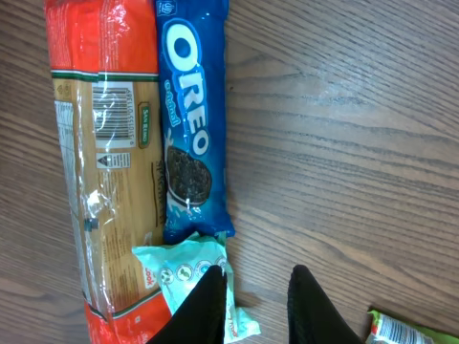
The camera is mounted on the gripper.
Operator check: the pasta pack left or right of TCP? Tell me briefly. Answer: Easy: left.
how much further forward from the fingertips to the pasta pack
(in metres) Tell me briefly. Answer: 0.120 m or so.
